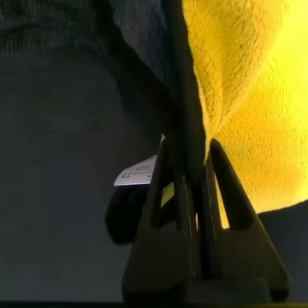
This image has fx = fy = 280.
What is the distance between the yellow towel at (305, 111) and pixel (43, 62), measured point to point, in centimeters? Close to 14.4 centimeters.
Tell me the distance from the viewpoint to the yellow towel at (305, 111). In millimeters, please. 150 millimeters, roughly.
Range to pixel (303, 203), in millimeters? The depth is 214 millimeters.
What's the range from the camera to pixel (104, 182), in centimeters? I'd say 18.1 centimeters.
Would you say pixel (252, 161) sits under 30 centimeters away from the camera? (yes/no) yes
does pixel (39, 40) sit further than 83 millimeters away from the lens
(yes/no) yes
